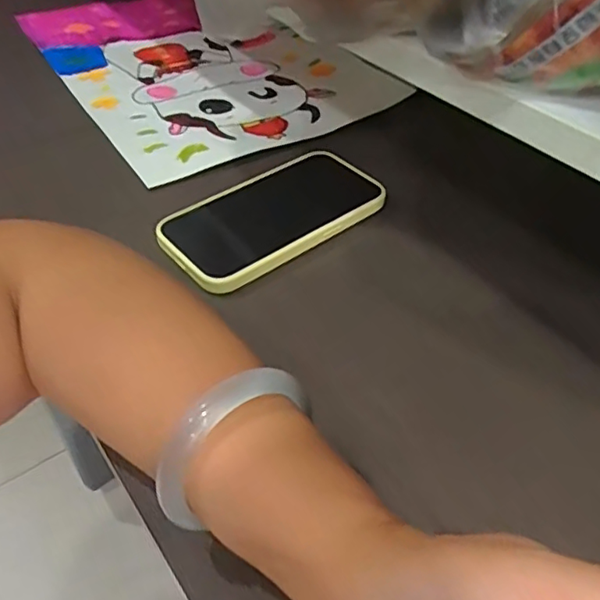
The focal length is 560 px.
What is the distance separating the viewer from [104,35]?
0.624m

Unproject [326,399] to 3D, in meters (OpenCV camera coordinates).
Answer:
(0.014, 0.053, 0.300)

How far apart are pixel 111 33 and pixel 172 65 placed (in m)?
0.114

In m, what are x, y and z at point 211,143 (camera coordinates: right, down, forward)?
(-0.070, -0.124, 0.443)

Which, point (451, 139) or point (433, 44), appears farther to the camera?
point (451, 139)

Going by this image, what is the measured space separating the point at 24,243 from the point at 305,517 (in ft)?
0.545

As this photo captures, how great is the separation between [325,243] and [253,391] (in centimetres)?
17.8

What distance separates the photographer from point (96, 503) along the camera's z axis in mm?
1092

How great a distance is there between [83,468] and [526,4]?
3.332 feet

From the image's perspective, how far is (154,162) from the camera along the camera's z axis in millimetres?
433

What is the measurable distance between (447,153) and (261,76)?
0.217 m

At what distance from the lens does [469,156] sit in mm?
421

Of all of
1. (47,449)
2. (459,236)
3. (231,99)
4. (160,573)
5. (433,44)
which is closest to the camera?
(433,44)

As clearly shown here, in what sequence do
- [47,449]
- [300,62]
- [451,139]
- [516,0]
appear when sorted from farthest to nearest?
[47,449]
[300,62]
[451,139]
[516,0]

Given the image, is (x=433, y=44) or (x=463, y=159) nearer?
(x=433, y=44)

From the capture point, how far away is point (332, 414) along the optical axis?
297 mm

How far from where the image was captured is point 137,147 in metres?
0.443

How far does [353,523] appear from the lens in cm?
18.4

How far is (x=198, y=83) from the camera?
526 mm

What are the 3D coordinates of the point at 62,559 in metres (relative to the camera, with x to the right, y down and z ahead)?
(-0.442, 0.482, 1.057)

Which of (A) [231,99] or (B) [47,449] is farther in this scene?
(B) [47,449]

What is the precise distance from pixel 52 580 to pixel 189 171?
94.7 cm

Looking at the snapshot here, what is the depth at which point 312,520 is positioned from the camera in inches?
7.36
